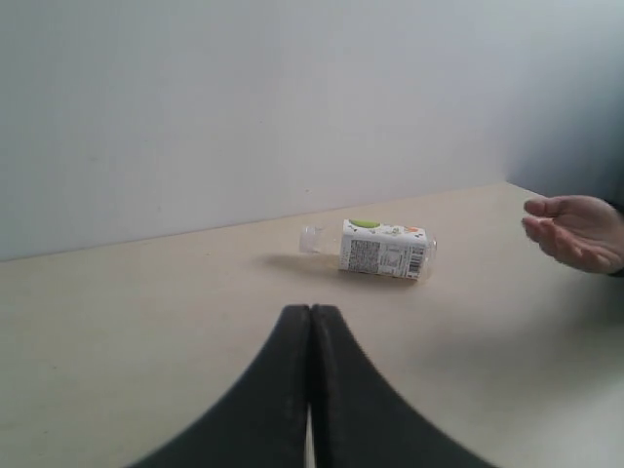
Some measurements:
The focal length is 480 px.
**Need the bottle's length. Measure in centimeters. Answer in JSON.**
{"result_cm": 18.0}

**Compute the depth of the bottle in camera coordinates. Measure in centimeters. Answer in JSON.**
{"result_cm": 62.6}

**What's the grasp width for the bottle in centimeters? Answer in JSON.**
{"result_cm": 7.0}

